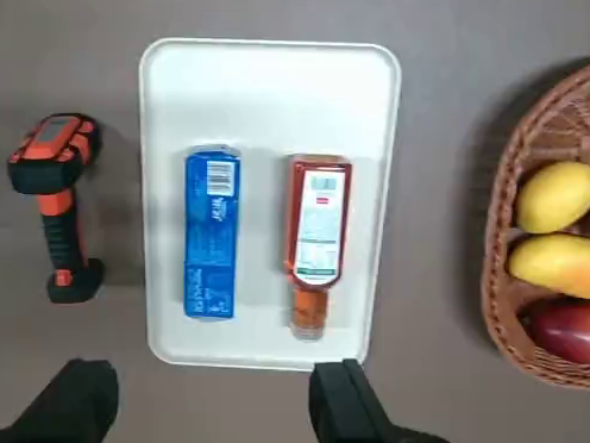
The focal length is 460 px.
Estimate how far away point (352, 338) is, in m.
0.56
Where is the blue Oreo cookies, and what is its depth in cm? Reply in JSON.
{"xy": [211, 234], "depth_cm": 46.9}
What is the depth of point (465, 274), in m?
0.53
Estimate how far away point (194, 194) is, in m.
0.46
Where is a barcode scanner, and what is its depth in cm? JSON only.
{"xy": [58, 208], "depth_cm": 45.3}
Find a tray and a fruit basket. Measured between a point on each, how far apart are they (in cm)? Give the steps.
Tray: at (269, 74), depth ~ 47.4 cm
Fruit basket: at (560, 248), depth ~ 46.0 cm
Difference across the image ~ 34.4 cm
Depth difference = 47.4 - 46.0 = 1.4 cm
Total distance = sqrt(difference across the image**2 + depth difference**2) = sqrt(34.4**2 + 1.4**2) = 34.4 cm
